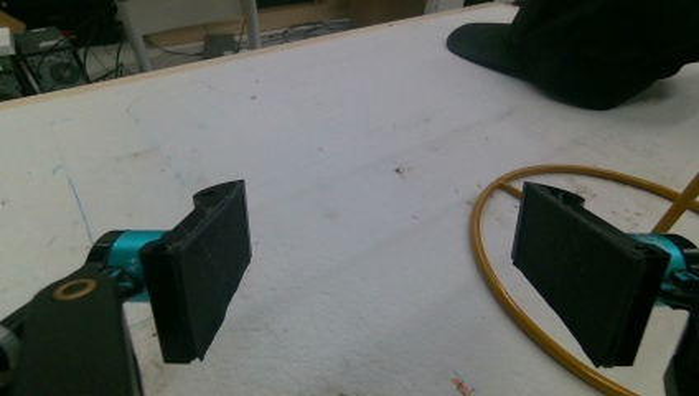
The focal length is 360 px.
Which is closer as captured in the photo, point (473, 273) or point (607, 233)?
point (607, 233)

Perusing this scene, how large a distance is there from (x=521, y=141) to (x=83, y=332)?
0.29m

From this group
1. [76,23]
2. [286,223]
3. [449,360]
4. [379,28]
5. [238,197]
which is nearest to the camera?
[238,197]

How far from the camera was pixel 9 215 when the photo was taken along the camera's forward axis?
0.20 m

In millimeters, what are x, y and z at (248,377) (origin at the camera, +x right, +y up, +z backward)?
(-40, -70, -139)

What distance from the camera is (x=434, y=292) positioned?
0.17 metres

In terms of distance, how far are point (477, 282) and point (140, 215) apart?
18.7 centimetres

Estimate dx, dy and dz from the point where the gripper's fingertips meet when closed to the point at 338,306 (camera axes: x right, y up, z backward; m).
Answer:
(-0.015, -0.042, -0.051)

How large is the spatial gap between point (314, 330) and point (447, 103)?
0.809 feet

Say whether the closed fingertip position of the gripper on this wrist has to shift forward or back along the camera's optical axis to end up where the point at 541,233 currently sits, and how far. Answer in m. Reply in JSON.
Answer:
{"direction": "back", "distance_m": 0.019}

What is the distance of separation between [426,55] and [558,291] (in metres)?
0.39

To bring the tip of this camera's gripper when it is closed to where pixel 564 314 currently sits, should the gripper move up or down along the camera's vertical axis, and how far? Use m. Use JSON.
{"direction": "down", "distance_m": 0.021}

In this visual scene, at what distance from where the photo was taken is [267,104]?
12.29 inches

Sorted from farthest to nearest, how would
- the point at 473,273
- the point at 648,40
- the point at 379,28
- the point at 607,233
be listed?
1. the point at 379,28
2. the point at 648,40
3. the point at 473,273
4. the point at 607,233

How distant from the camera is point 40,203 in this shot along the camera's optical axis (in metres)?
0.21

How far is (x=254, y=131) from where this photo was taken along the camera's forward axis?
0.911 ft

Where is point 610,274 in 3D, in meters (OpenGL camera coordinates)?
(0.052, -0.015, -0.071)

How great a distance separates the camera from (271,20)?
7.989 feet

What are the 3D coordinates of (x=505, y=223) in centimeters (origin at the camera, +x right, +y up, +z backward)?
(9.0, -1.5, -20.8)

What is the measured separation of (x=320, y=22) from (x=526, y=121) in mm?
2538

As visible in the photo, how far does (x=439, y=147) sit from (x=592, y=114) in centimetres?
16.3

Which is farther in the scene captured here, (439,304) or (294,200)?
(294,200)

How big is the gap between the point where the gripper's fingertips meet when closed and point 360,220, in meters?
0.09

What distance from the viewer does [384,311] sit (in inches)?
6.42

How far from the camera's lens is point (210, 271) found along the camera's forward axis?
0.262 ft

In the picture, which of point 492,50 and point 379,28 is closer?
point 492,50

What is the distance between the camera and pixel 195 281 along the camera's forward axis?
0.07 m
